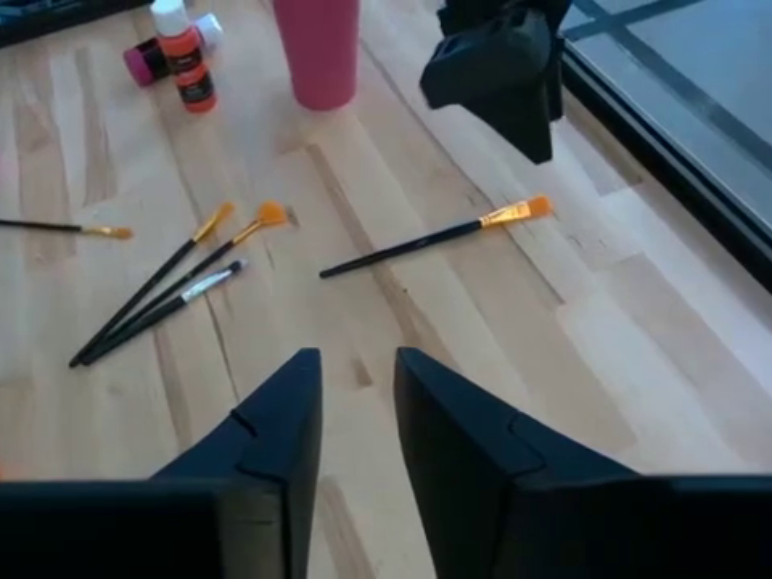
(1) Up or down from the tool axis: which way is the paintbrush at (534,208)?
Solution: down
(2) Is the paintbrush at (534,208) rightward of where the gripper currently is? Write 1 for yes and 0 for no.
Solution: 1
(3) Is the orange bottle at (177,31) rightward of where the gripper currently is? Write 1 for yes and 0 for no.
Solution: 0
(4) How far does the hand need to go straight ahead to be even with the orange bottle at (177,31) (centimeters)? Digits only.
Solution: 37.9
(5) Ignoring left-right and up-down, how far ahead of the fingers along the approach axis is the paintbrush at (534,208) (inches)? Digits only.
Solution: 11.9
